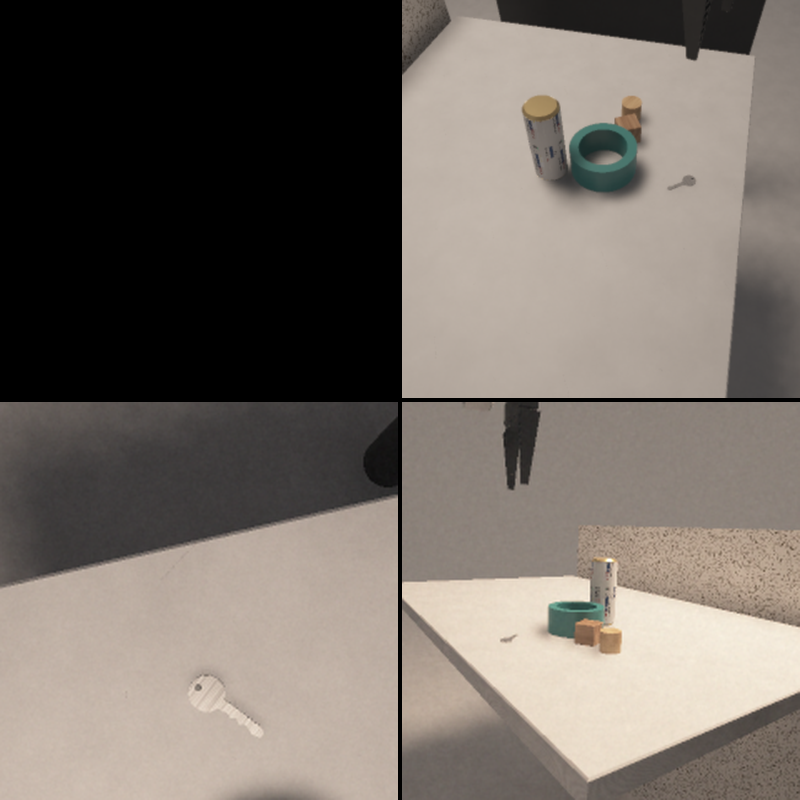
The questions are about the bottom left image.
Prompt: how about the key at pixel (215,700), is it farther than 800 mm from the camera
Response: Nope.

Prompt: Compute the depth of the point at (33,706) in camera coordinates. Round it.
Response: 35 cm.

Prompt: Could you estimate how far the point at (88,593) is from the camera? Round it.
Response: 36 cm.

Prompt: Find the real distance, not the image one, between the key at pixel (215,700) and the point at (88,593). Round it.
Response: 9 cm.

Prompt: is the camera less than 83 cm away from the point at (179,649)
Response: Yep.

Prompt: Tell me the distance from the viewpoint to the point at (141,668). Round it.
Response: 35 cm.

